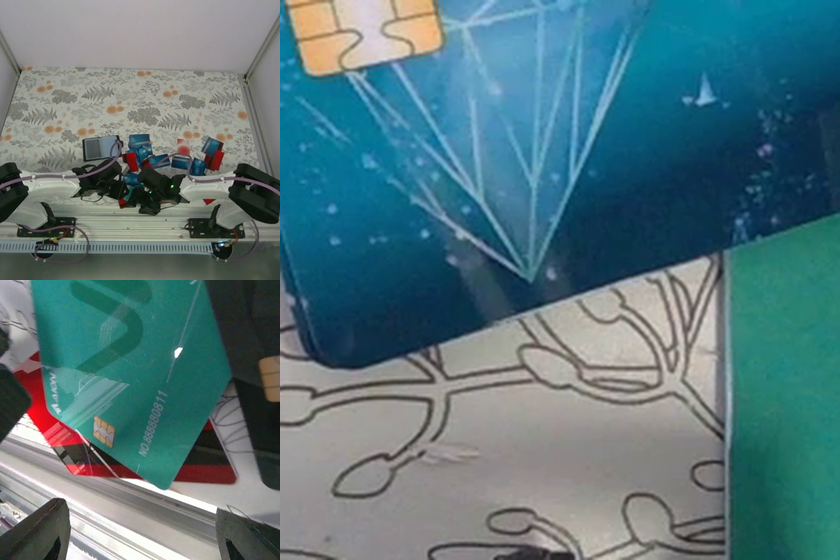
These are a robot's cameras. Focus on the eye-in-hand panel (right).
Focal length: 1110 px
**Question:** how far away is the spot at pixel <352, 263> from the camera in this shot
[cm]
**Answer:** 8.9 cm

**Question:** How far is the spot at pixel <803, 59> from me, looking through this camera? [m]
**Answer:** 0.100 m

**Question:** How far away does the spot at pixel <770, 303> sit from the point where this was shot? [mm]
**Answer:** 103 mm

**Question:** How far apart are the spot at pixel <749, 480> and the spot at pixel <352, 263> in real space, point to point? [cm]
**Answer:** 4.3 cm

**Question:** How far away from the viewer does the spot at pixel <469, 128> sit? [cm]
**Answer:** 9.1 cm

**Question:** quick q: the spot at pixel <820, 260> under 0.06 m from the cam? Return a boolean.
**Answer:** False

